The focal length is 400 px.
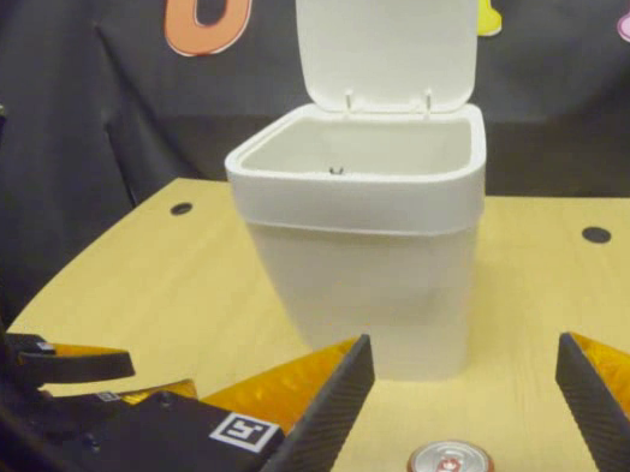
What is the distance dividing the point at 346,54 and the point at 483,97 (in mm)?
339

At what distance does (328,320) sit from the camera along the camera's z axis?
0.35 metres

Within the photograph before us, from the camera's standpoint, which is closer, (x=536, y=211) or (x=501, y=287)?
(x=501, y=287)

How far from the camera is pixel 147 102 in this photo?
0.90 m

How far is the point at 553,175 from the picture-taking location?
0.61 m

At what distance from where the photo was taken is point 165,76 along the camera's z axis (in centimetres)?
84.0

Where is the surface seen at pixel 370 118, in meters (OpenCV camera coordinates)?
(0.056, -0.142, 0.390)

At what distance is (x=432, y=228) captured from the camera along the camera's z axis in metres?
0.25

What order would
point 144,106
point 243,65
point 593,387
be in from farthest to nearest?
point 144,106 → point 243,65 → point 593,387

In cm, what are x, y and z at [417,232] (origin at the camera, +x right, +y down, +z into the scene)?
(7.0, -0.3, 25.6)

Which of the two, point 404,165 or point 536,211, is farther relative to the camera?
point 536,211

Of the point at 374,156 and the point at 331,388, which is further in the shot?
the point at 374,156

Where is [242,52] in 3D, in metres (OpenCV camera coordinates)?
(-0.190, -0.420, 0.730)

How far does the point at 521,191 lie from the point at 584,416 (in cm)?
67.5

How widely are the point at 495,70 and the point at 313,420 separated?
647 millimetres

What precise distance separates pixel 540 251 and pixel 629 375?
0.51 m

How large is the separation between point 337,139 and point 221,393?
0.35m

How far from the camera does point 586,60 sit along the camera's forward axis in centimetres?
44.4

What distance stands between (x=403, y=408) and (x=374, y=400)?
0.03 meters

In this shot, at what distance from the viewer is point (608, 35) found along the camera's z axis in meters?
0.40

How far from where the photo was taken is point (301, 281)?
32.6 cm

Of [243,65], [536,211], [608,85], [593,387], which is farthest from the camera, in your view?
[243,65]

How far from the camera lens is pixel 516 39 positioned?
487 millimetres
